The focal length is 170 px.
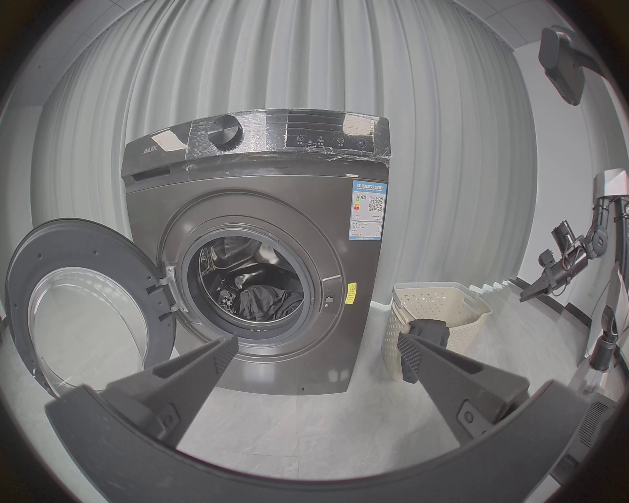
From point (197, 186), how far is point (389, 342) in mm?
813

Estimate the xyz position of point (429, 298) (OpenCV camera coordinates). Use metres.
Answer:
(0.531, 0.219, 0.679)

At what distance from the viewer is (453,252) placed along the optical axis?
3.300ft

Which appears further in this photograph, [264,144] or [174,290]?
[174,290]

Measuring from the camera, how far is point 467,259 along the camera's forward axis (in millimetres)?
1033

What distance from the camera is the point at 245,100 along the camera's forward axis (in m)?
0.605

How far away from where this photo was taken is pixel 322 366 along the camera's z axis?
45.2 centimetres

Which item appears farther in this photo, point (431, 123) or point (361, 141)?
point (431, 123)

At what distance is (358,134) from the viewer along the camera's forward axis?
0.257m

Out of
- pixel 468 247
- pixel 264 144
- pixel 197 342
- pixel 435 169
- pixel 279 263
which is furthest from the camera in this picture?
pixel 468 247

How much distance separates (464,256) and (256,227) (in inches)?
54.82

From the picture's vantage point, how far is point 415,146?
746mm

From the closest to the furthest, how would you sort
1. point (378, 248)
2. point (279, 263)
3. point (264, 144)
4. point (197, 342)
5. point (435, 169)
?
point (264, 144) → point (378, 248) → point (197, 342) → point (279, 263) → point (435, 169)

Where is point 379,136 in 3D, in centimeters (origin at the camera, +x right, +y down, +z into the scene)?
(11.6, -20.7, 25.9)

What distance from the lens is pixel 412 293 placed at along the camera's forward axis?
67.8cm

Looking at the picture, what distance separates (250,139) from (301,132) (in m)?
0.089

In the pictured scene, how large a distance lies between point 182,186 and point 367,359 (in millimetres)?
910

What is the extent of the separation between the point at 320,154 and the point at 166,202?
327mm

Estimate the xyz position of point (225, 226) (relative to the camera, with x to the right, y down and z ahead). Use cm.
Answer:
(-17.7, -4.9, 31.2)

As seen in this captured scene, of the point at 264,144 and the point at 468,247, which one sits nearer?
the point at 264,144

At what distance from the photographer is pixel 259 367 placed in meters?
0.444

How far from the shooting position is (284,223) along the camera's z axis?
0.317 m

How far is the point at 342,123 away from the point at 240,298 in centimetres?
56.6
